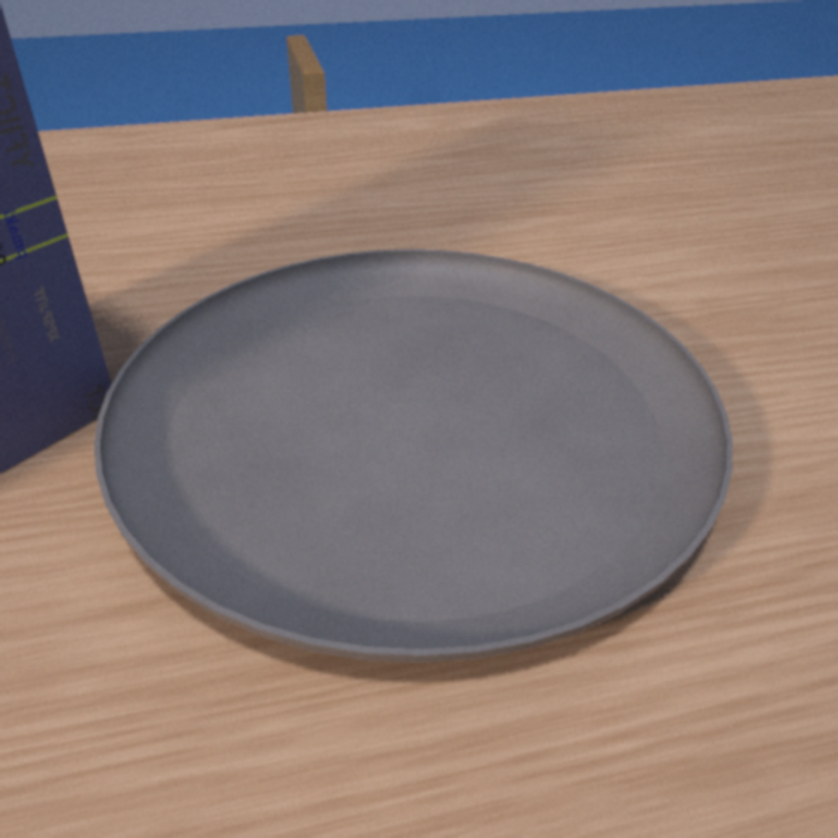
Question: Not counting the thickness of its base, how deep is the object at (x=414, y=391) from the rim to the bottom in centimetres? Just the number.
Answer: 1.3

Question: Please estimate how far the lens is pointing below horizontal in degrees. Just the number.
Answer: 39

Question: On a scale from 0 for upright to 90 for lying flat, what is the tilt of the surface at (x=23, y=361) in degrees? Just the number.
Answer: 0

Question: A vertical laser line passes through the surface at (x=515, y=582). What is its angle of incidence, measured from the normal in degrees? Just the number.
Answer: 0

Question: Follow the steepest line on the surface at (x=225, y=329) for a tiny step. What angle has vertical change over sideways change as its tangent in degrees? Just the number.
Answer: 21

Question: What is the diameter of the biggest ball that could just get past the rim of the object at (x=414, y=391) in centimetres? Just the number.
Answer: 22.0

